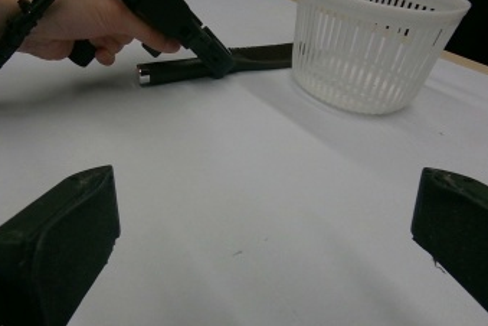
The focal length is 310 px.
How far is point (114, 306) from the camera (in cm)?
15.1
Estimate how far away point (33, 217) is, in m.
0.062
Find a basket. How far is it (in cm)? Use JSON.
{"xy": [372, 51], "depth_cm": 24.1}
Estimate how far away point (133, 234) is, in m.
0.182
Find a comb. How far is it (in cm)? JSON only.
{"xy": [251, 59], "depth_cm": 34.1}
